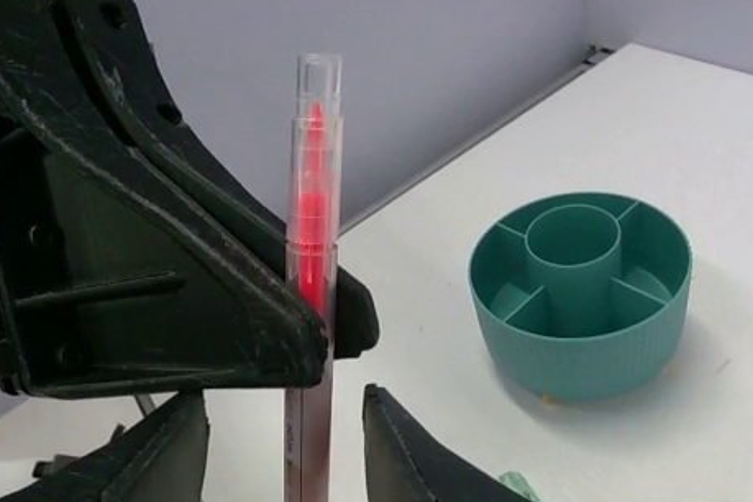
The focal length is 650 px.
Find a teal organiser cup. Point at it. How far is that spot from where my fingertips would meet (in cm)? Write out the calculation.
Where the fingertips would meet: at (282, 403), depth ≈ 14.9 cm
Teal organiser cup: at (579, 276), depth ≈ 42.9 cm
Forward = object depth − fingertip depth = 42.9 − 14.9 = 28.0 cm
Right of the fingertips ≈ 18.8 cm
Down from the fingertips ≈ -4.8 cm
Distance = √(forward² + right² + down²) = √(28.0² + 18.8² + (-4.8)²) = 34.1 cm
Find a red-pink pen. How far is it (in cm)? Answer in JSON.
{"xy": [314, 219], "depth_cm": 12.8}
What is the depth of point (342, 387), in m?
0.578
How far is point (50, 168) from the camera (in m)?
0.153
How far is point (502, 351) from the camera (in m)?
0.474
